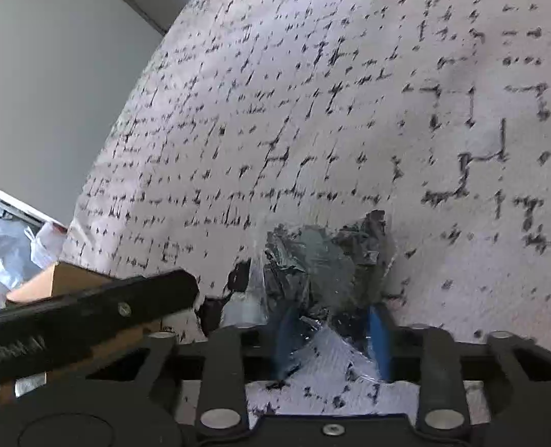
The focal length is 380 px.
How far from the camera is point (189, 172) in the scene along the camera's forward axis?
0.339 m

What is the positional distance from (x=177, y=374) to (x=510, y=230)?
0.142 metres

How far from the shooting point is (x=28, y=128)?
1155mm

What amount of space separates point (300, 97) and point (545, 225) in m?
0.199

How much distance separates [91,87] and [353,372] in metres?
1.526

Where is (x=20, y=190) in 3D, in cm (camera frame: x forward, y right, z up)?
(116.0, -94.0, 11.2)

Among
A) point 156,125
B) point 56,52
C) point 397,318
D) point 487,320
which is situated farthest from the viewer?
point 56,52

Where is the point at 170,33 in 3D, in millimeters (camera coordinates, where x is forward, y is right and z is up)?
(544, -177, 301)

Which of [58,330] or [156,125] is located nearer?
[58,330]

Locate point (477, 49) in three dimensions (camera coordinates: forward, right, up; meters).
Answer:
(0.186, 0.116, 0.105)

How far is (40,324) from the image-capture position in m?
0.099

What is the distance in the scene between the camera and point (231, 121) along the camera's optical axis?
0.329m

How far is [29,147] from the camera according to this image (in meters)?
1.165

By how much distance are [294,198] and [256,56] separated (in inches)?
7.74

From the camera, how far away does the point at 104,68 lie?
135.6 cm

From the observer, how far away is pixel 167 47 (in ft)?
1.703

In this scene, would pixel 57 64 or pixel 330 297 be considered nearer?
pixel 330 297

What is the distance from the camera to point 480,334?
0.136 m

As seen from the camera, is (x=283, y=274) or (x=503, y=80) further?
(x=503, y=80)

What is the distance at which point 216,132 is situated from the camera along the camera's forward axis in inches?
13.27

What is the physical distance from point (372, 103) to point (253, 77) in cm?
15.6

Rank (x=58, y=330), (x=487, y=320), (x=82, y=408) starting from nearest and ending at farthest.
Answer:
(x=82, y=408) → (x=58, y=330) → (x=487, y=320)

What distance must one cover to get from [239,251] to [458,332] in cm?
14.8
